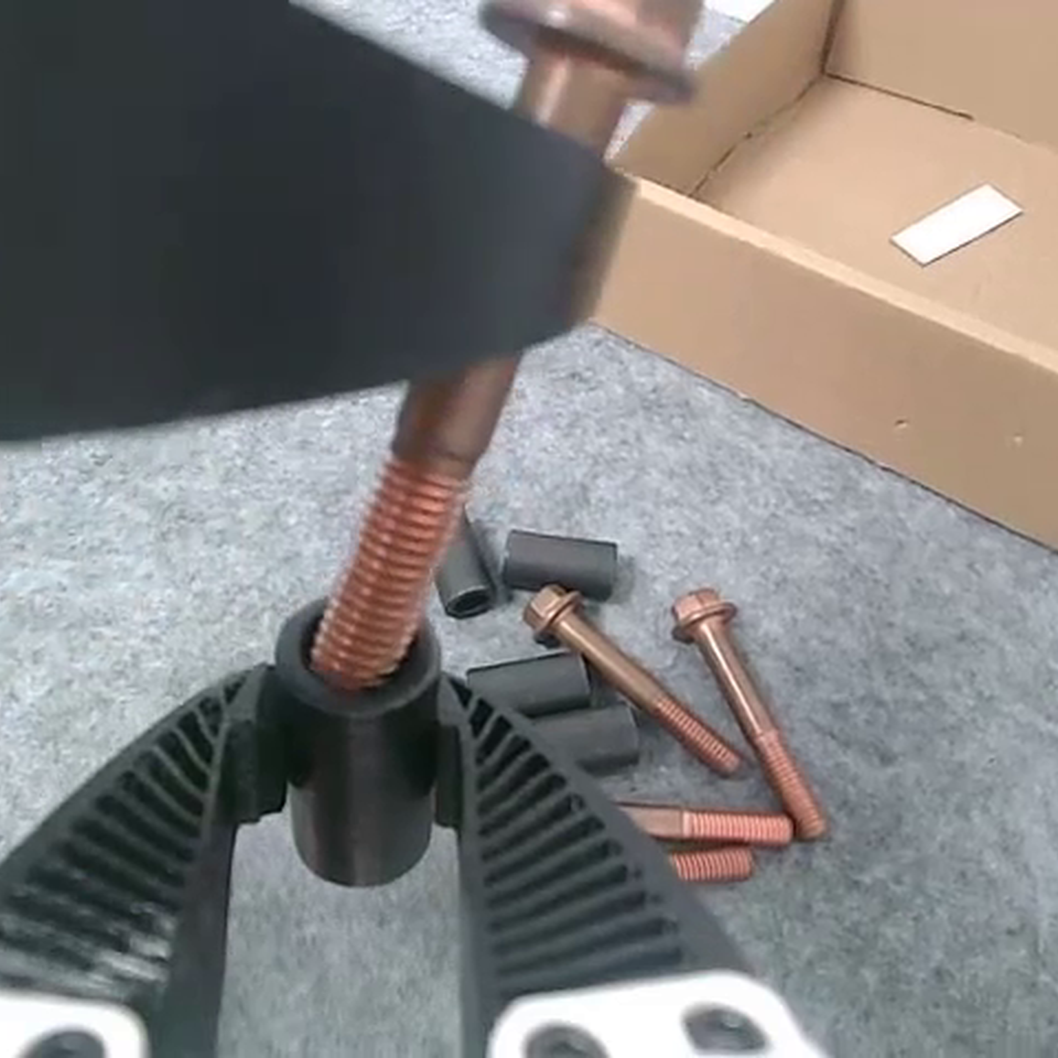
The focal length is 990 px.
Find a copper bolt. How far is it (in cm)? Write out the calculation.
Pixel: (699, 616)
Edges: (688, 593), (826, 819)
Size in the image = √((826 − 688)² + (819 − 593)²) = 265 px
Physical size ≈ 7.1 cm
Depth = focal length × physical size ÷ size in the image = 990 × 7.1 ÷ 265 = 26.5 cm
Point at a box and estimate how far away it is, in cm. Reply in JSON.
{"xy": [843, 120], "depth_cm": 42.0}
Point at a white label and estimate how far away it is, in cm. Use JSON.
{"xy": [975, 214], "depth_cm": 38.4}
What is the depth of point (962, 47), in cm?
39.4
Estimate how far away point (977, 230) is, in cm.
38.0
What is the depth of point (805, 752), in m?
0.28
